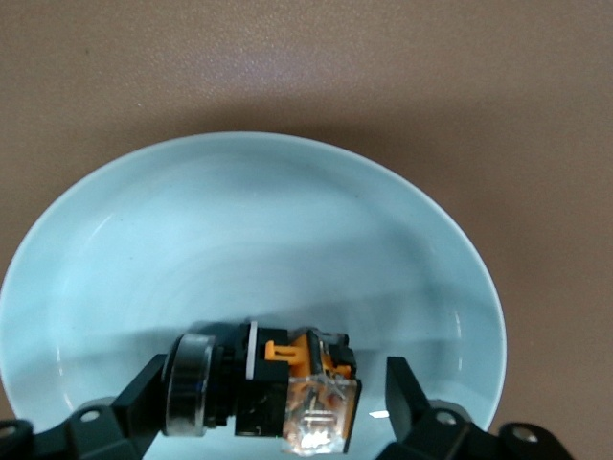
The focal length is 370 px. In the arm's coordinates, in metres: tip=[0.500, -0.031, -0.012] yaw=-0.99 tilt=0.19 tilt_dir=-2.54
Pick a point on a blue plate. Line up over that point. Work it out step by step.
Blue plate: at (254, 241)
Going straight down, the gripper lands at: (284, 366)
Gap right in the picture ≈ -0.008 m
Gap up in the picture ≈ 0.062 m
Picture right, in the arm's axes = (cos(yaw), sin(yaw)) = (cos(-0.99), sin(-0.99)) = (0.549, -0.836)
Picture up, in the arm's axes = (-sin(yaw), cos(yaw)) = (0.836, 0.549)
Move = gap right · picture right + gap up · picture up = -0.008 · (0.549, -0.836) + 0.062 · (0.836, 0.549) = (0.047, 0.041) m
Goal = tip + move = (0.500, -0.031) + (0.047, 0.041) = (0.547, 0.010) m
Distance to move = √(0.047² + 0.041²) = 0.062 m
Lined up to begin with (within 0.02 m)? 0.062 ≥ 0.02, so no
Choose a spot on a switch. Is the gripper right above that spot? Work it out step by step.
Switch: at (263, 393)
Going straight down, the gripper lands at: (284, 366)
Gap right in the picture ≈ -0.004 m
Gap up in the picture ≈ 0.017 m, after correcting for the viewing angle (in raw pixels, the point is below the landing spot)
Picture right, in the arm's axes = (cos(yaw), sin(yaw)) = (cos(-0.99), sin(-0.99)) = (0.549, -0.836)
Picture up, in the arm's axes = (-sin(yaw), cos(yaw)) = (0.836, 0.549)
Move = gap right · picture right + gap up · picture up = -0.004 · (0.549, -0.836) + 0.017 · (0.836, 0.549) = (0.012, 0.013) m
Goal = tip + move = (0.500, -0.031) + (0.012, 0.013) = (0.512, -0.018) m
Distance to move = √(0.012² + 0.013²) = 0.018 m
Lined up (within 0.02 m)? 0.018 < 0.02, so yes
